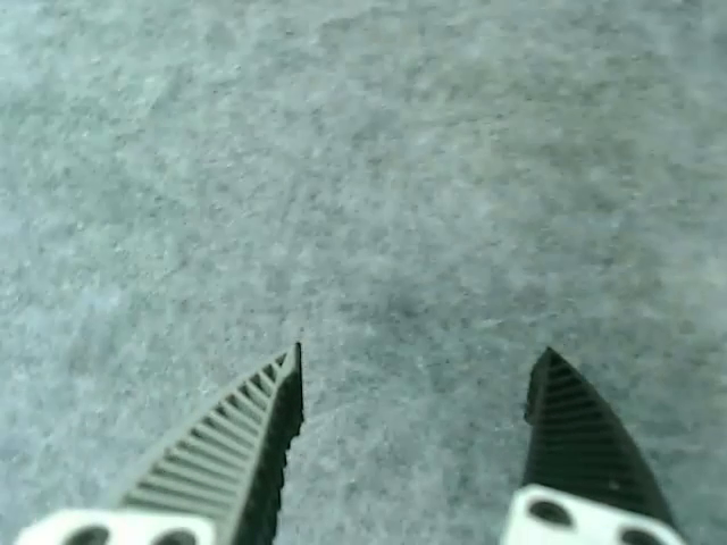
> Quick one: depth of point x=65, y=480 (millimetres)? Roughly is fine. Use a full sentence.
The depth of point x=65, y=480 is 139mm.
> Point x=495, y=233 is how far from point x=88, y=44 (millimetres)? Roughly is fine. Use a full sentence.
The distance of point x=88, y=44 from point x=495, y=233 is about 129mm.
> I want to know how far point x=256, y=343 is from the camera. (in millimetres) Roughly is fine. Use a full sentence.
The camera sees point x=256, y=343 at a depth of 141mm.
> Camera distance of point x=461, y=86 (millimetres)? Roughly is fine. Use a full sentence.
The distance from the camera to point x=461, y=86 is 145mm.
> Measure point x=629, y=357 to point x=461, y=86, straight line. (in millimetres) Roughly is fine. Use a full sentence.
Point x=629, y=357 and point x=461, y=86 sit about 85mm from each other.
